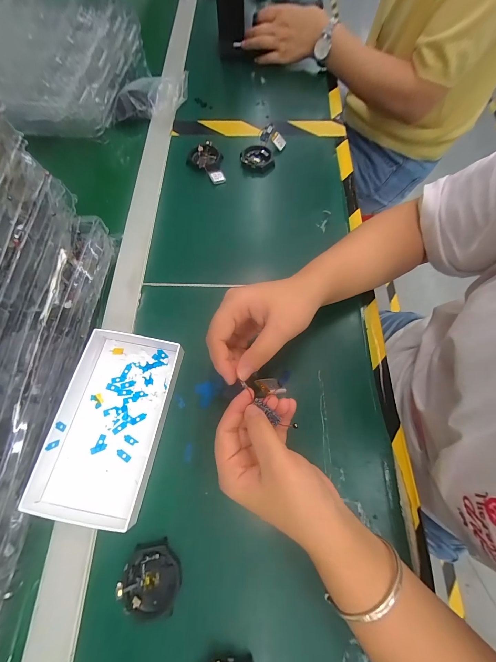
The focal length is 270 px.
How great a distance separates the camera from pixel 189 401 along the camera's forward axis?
299 mm

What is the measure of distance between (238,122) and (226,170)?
4.57 inches

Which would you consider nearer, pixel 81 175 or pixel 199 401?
pixel 199 401

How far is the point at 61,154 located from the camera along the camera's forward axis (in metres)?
0.494

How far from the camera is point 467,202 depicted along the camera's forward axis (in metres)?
0.254

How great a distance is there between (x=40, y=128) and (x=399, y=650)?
735 millimetres

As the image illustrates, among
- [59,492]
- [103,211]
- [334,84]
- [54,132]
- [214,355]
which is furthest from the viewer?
[103,211]

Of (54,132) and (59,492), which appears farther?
(54,132)

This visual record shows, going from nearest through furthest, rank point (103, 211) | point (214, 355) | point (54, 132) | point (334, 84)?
point (214, 355)
point (54, 132)
point (334, 84)
point (103, 211)

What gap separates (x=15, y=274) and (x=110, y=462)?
199 mm

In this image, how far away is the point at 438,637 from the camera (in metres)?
0.181

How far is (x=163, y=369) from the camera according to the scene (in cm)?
30.7

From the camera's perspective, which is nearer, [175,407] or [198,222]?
[175,407]

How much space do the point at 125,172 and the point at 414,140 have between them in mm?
619

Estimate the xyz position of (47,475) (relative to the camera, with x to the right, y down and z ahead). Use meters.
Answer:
(-0.196, 0.141, 0.264)

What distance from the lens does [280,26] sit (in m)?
0.491

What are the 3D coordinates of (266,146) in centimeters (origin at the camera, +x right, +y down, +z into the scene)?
(3.1, -30.1, 44.1)

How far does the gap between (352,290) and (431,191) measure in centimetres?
13.6

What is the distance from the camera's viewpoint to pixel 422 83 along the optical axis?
45.6 centimetres

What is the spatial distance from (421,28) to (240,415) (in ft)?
2.241

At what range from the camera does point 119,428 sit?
0.284 metres

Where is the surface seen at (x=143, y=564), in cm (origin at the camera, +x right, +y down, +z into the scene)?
(-9.3, 20.8, 24.0)

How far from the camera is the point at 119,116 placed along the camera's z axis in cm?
46.2
